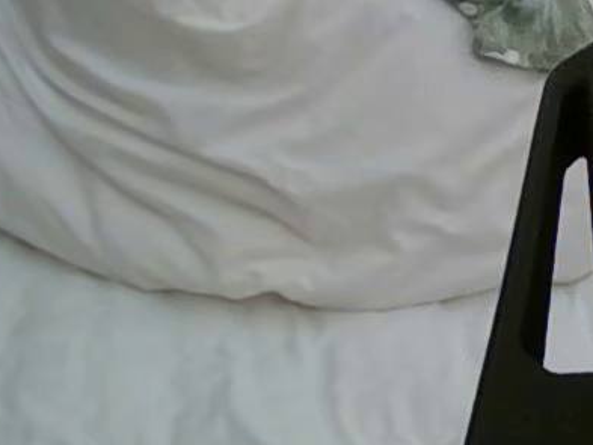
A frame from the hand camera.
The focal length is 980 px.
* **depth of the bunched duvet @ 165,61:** 944 mm.
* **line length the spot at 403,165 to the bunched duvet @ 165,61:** 236 mm.
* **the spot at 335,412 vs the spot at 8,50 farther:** The spot at 8,50.
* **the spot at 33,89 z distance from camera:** 1015 mm.
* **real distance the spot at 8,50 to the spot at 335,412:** 484 mm.
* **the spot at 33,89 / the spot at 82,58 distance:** 62 mm.
